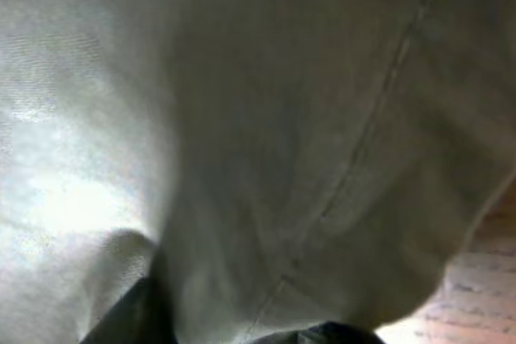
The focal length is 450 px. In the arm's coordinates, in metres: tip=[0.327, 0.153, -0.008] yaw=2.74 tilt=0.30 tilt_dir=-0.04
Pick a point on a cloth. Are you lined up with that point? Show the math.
Cloth: at (214, 95)
Spot straight below the gripper: (226, 310)
Gap right in the image ≈ -0.006 m
Gap up in the image ≈ 0.043 m
Image right, in the arm's axes = (cos(yaw), sin(yaw)) = (cos(2.74), sin(2.74)) = (-0.920, 0.391)
Image up, in the arm's axes = (-sin(yaw), cos(yaw)) = (-0.391, -0.920)
Move = gap right × image right + gap up × image up = -0.006 × (-0.920, 0.391) + 0.043 × (-0.391, -0.920) = (-0.011, -0.042) m
Goal = tip + move = (0.327, 0.153) + (-0.011, -0.042) = (0.316, 0.111) m
Length of the move = √((-0.011)² + (-0.042)²) = 0.043 m
Lined up (within 0.02 m)? 0.043 ≥ 0.02, so no
